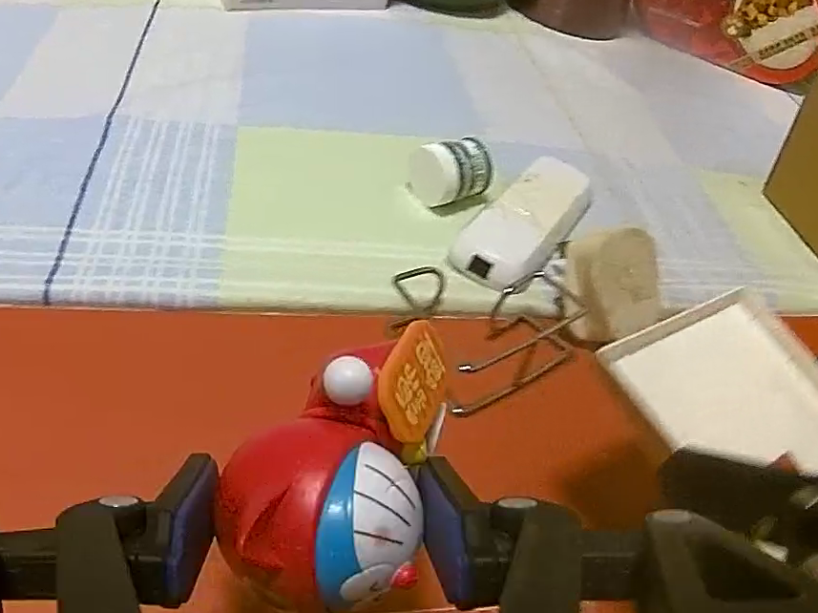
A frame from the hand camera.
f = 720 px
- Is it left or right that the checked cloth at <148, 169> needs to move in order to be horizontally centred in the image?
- right
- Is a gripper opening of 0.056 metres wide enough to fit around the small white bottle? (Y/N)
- Y
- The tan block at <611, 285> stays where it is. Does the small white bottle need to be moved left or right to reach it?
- right
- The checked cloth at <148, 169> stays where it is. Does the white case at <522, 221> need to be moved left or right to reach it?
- left
